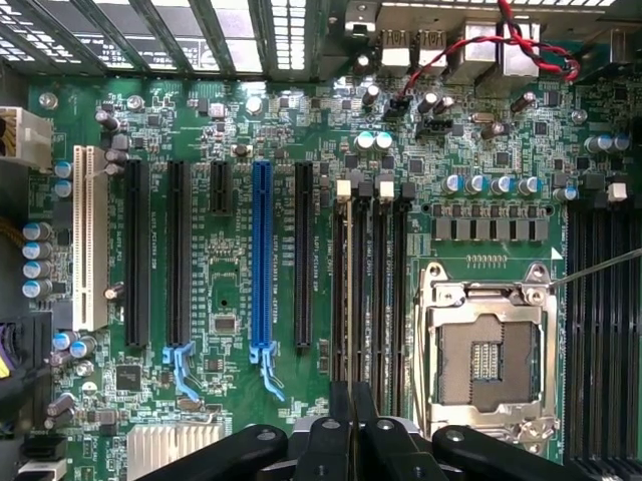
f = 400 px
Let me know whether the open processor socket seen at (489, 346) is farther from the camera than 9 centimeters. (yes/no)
Yes
